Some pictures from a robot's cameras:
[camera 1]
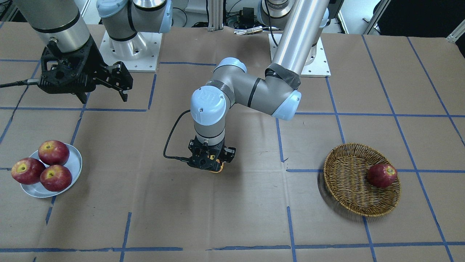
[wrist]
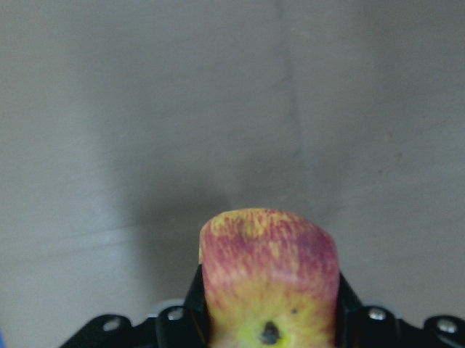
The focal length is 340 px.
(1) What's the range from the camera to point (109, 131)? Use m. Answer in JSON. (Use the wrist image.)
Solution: {"estimate_m": 0.190}
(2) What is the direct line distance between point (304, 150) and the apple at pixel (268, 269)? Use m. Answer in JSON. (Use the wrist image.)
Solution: {"estimate_m": 0.088}
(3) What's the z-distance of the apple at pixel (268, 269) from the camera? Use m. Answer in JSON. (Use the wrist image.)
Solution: {"estimate_m": 0.115}
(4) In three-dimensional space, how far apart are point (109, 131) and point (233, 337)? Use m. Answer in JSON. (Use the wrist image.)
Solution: {"estimate_m": 0.130}
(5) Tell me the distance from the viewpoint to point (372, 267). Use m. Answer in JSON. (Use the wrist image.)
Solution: {"estimate_m": 0.199}
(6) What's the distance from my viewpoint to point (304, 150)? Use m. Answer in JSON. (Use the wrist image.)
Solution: {"estimate_m": 0.187}
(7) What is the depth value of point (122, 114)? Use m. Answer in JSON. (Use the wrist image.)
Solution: {"estimate_m": 0.188}
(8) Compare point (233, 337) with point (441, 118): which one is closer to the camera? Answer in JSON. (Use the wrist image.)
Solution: {"estimate": "point (233, 337)"}
